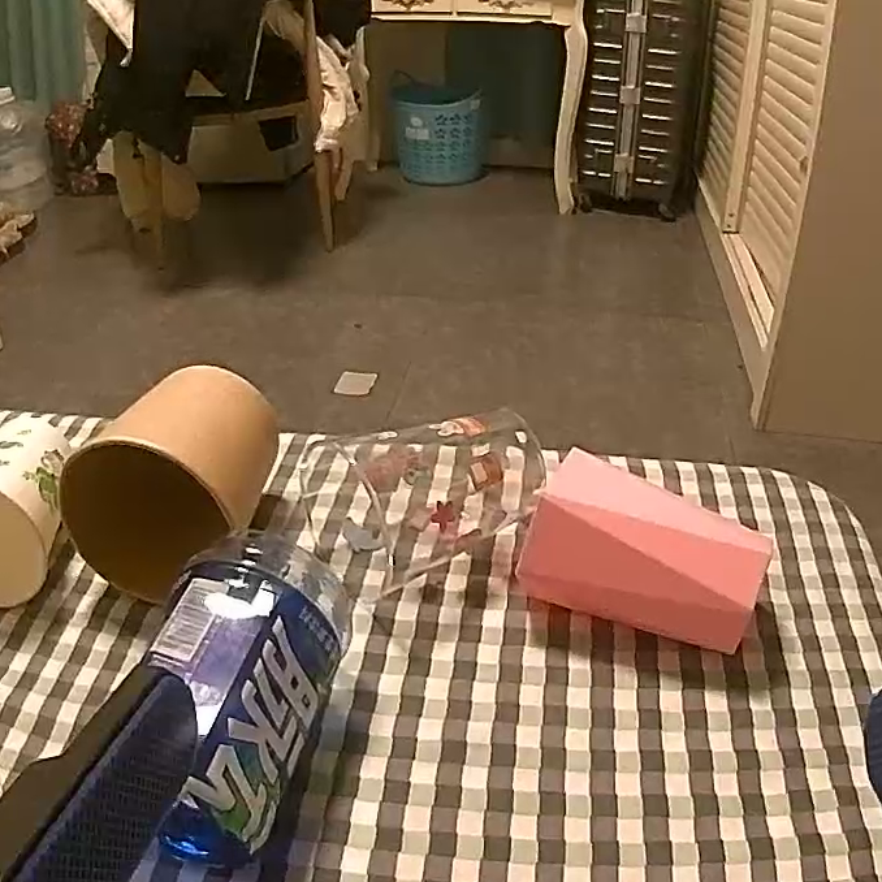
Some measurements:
(1) Say the pink faceted cup at pixel 644,569 is blown rightward. Does it drift toward the edge or the middle of the image?
Solution: the edge
(2) To set a cup down right next to the pink faceted cup at pixel 644,569, which side of the image should it go on, left or right?
Solution: right
(3) If a printed copy of the photo were rotated by 180 degrees twice, where would the blue plastic cup at pixel 250,704 be, left or right?
Solution: left
(4) If something struck the blue plastic cup at pixel 250,704 on its left as seen in the photo, would the blue plastic cup at pixel 250,704 move toward the middle or the edge of the frame?
Solution: the middle
(5) Viewing this photo on a small screen that starts at the top and scrolls down, which of the blue plastic cup at pixel 250,704 or the pink faceted cup at pixel 644,569 comes into view first?
Solution: the pink faceted cup
